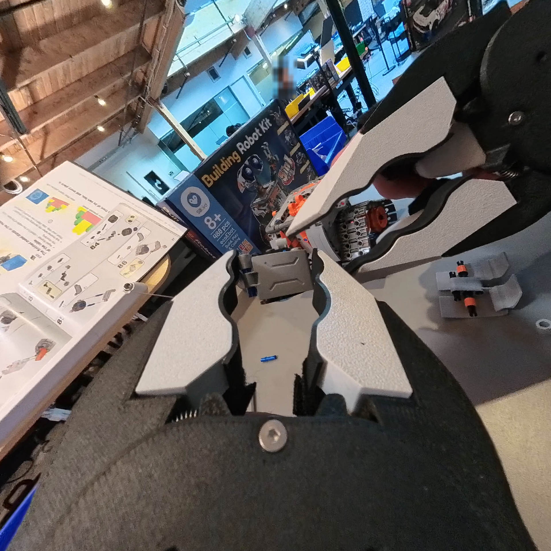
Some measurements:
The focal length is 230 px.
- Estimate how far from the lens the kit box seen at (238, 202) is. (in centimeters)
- 41.2 cm or so.
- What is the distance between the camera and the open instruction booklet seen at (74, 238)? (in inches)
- 13.7 in or so.
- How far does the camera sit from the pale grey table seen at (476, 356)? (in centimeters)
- About 17.9 cm from the camera.
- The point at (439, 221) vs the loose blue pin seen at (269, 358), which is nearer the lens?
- It looks like the point at (439, 221) is nearer.
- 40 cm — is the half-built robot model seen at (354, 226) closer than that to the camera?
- yep
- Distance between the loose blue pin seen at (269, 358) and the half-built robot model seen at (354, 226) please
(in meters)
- Somewhere around 0.200 m.
